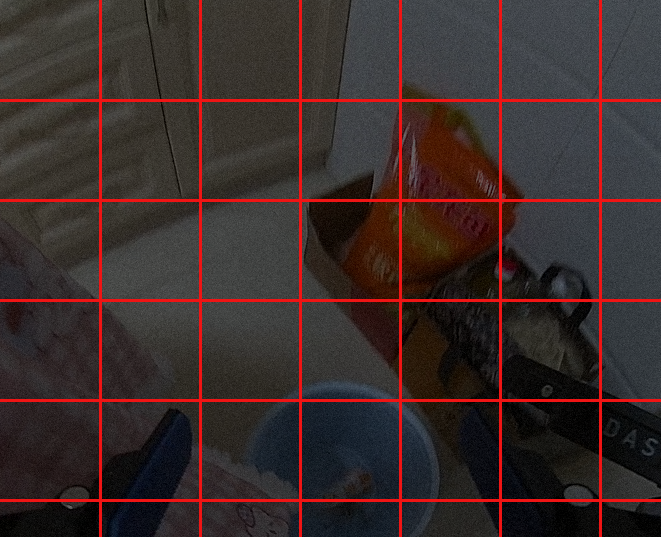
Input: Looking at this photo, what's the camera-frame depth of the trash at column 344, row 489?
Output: Around 24.0 in.
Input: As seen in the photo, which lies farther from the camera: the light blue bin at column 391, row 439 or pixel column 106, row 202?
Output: Pixel column 106, row 202.
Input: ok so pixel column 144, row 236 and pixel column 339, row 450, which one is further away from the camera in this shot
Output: Pixel column 144, row 236.
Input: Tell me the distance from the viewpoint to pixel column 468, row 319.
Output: Around 22.1 in.
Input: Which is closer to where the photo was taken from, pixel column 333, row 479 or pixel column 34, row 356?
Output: Pixel column 34, row 356.
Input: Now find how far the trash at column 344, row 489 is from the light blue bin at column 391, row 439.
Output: Around 5.6 in.
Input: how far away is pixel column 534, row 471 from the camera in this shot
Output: Around 3.0 in.
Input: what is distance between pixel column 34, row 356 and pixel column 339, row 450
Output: Around 22.5 in.
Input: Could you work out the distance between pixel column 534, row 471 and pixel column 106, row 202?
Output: Around 35.6 in.
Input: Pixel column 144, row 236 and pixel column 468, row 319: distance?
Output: Around 30.3 in.
